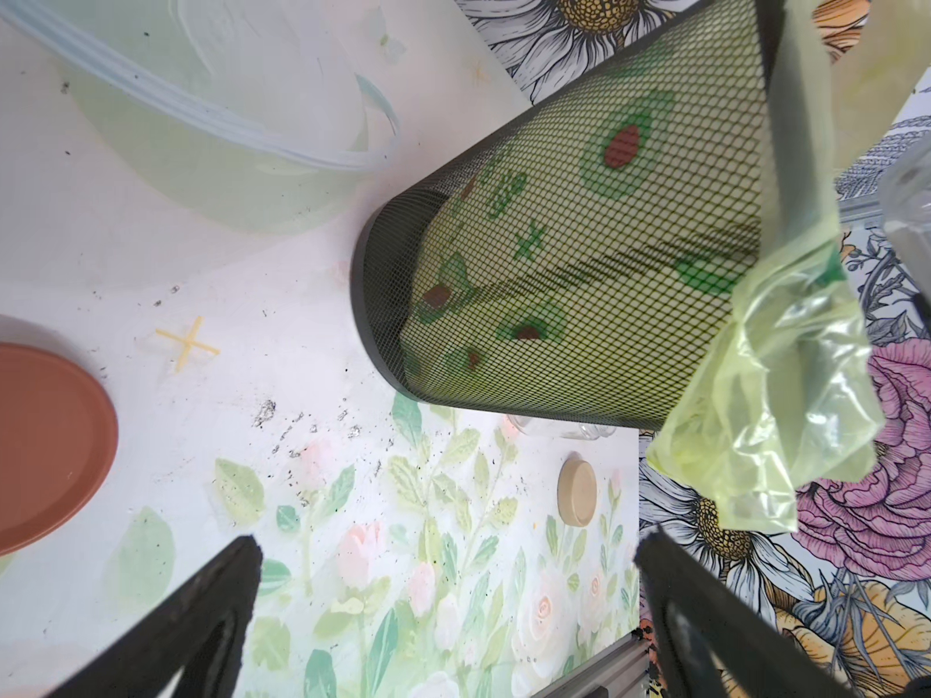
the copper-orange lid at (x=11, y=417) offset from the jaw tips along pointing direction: 7 cm.
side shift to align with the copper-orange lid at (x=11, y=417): 18 cm to the left.
